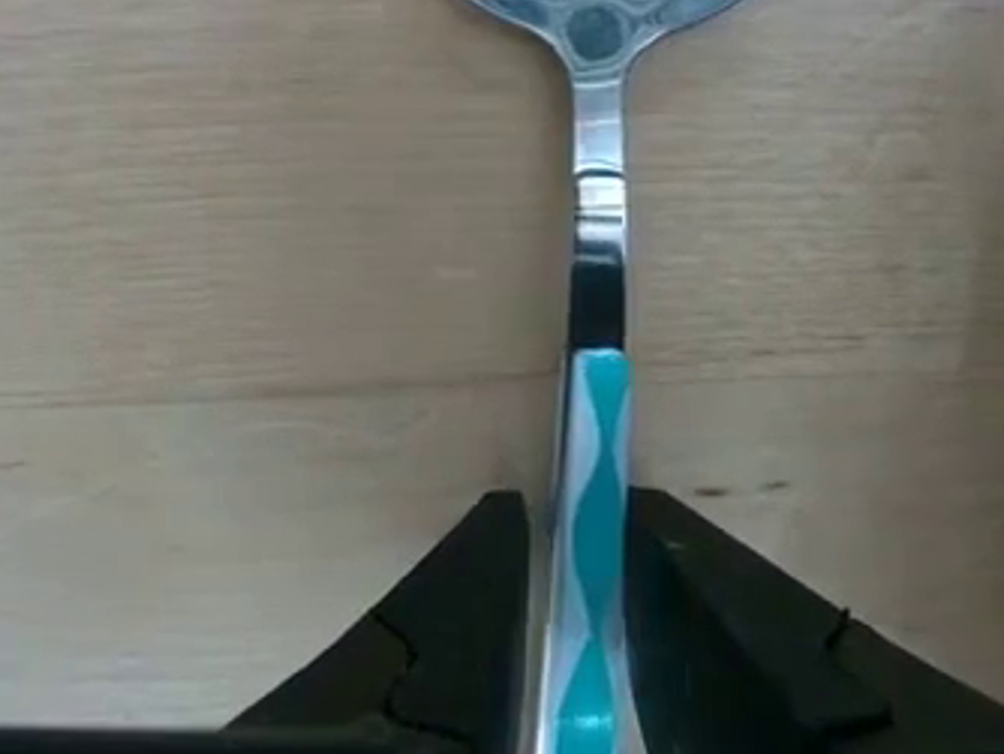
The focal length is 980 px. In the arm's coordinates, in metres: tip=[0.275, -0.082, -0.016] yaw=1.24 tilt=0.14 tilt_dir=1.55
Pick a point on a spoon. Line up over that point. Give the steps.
Spoon: at (596, 169)
Where the gripper would land: (552, 527)
Offset right in the image ≈ 0.002 m
Offset up in the image ≈ 0.040 m
Image right, in the arm's axes = (cos(yaw), sin(yaw)) = (cos(1.24), sin(1.24)) = (0.325, 0.946)
Image up, in the arm's axes = (-sin(yaw), cos(yaw)) = (-0.946, 0.325)
Move = offset right × image right + offset up × image up = 0.002 × (0.325, 0.946) + 0.040 × (-0.946, 0.325) = (-0.037, 0.015) m
New position = tip + move = (0.275, -0.082) + (-0.037, 0.015) = (0.238, -0.067) m
Length of the move = √((-0.037)² + 0.015²) = 0.040 m
Lined up before moving (within 0.02 m)? 0.040 ≥ 0.02, so no
